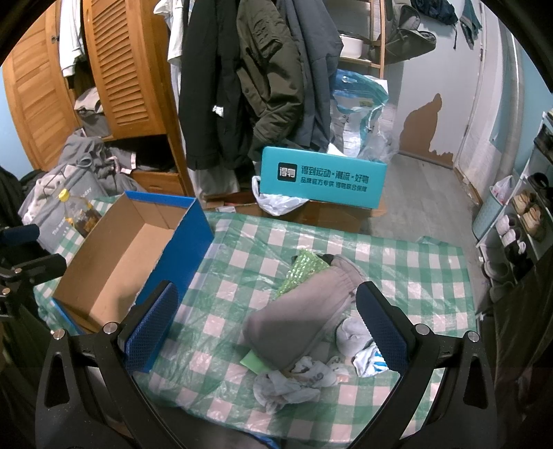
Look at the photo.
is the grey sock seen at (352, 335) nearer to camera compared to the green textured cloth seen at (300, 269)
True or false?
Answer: true
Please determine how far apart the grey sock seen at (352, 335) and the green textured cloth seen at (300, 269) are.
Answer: about 138 mm
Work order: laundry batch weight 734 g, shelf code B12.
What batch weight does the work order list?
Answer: 734 g
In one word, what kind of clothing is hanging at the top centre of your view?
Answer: Jackets
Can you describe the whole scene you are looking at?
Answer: You are looking down at a checked cloth with a pile of grey and green fabric items in the middle, an open box on the left and a teal box at the back. Dark jackets hang behind it near a louvred wooden door, and footwear sits on a rack to the right. Your black gripper fingers reach in at the bottom.
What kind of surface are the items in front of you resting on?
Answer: They are resting on a surface covered with a green and white checked cloth.
